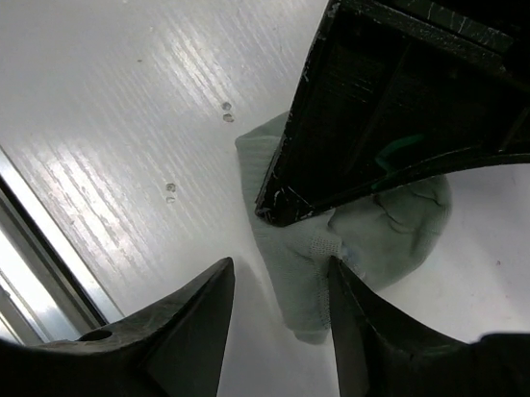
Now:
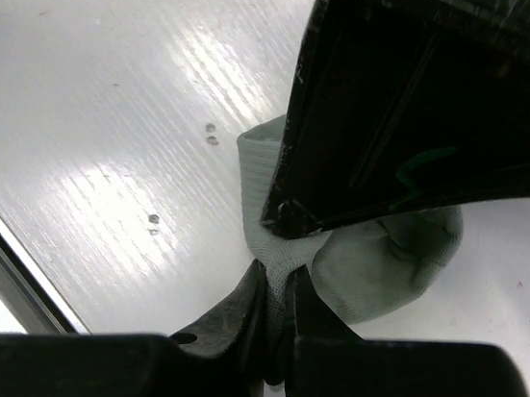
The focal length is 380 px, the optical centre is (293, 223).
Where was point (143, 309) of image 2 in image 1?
[157, 271]
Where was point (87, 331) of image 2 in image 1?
[101, 290]
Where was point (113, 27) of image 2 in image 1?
[139, 7]
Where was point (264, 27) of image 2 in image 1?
[279, 17]
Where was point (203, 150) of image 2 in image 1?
[219, 126]
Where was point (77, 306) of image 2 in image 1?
[93, 266]
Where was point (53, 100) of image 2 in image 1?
[79, 70]
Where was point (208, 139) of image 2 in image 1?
[224, 117]
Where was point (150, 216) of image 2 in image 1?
[167, 185]
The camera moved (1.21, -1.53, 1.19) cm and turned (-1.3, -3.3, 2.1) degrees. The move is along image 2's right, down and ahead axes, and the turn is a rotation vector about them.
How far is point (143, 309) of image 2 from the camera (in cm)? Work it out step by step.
Match in image 1: (157, 271)
Lens distortion: small
Without the rotation = (157, 271) rotated by (1.3, 3.3, -2.1) degrees = (183, 266)
Shift in y = 266 − 309 = -43 px
Pixels from centre = 266 − 223 = 43 px
Depth = (focal length × move down − pixels from centre × move ahead) ÷ shift = (380 × (-1.53) − 43 × 1.19) ÷ (-43) = (-581.4 − 51.17) ÷ (-43) = -632.57 ÷ (-43) = 14.7 cm
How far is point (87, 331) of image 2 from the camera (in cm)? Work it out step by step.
Match in image 1: (101, 290)
Lens distortion: small
Without the rotation = (101, 290) rotated by (1.3, 3.3, -2.1) degrees = (131, 286)
Shift in y = 286 − 331 = -45 px
Pixels from centre = 286 − 223 = 63 px
Depth = (focal length × move down − pixels from centre × move ahead) ÷ shift = (380 × (-1.53) − 63 × 1.19) ÷ (-45) = (-581.4 − 74.97) ÷ (-45) = -656.37 ÷ (-45) = 14.6 cm
